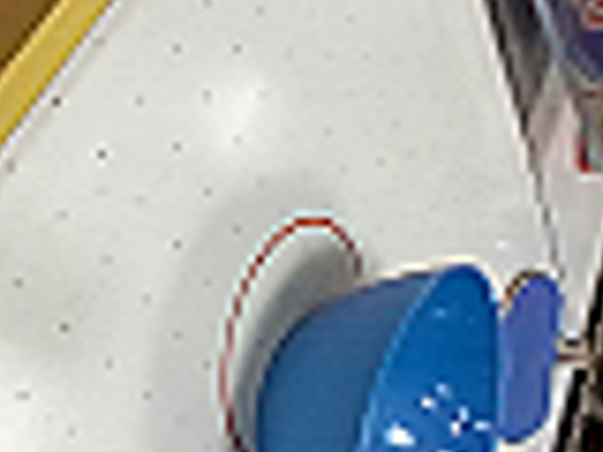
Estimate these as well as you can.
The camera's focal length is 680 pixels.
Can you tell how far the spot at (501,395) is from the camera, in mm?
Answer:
373 millimeters
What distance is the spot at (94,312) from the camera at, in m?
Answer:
0.23 meters
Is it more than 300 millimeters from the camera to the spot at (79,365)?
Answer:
no
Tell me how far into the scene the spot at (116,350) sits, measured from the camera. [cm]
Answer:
24 centimeters
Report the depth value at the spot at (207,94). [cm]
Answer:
26 centimeters
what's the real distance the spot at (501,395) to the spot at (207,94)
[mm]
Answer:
223 millimeters
